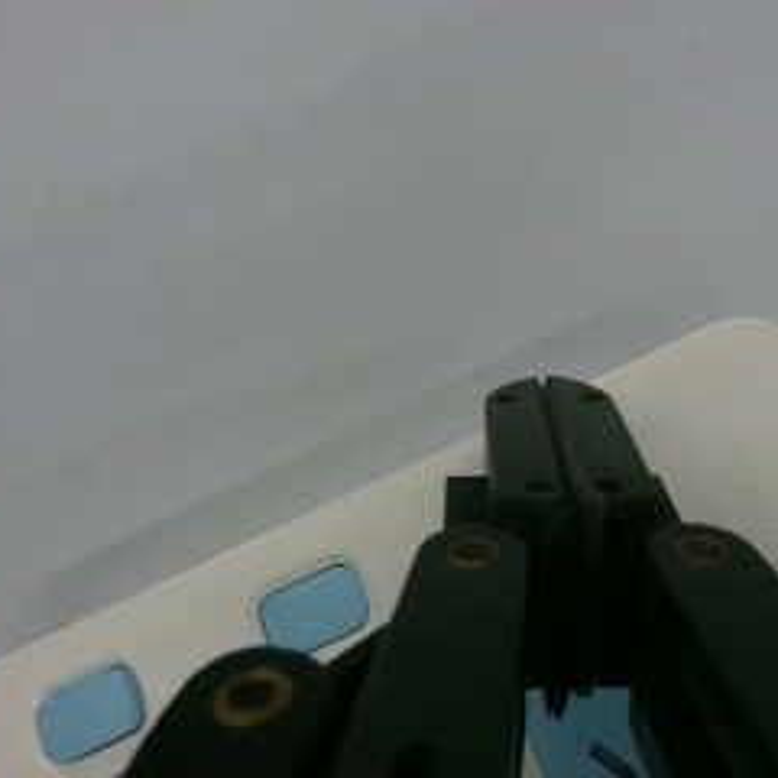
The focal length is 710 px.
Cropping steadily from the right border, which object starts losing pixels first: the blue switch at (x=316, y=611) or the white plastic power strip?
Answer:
the white plastic power strip
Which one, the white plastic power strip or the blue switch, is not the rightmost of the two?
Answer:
the blue switch
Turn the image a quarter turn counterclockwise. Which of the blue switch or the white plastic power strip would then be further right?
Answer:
the blue switch
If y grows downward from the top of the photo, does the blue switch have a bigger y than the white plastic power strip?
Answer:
yes
